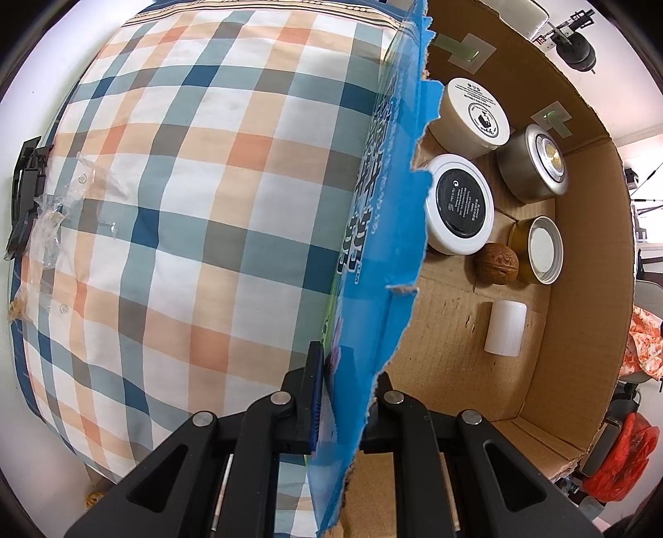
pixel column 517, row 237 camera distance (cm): 18
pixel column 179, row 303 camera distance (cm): 16
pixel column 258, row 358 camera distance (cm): 17
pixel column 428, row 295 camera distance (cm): 18
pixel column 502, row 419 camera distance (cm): 20
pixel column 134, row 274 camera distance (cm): 15
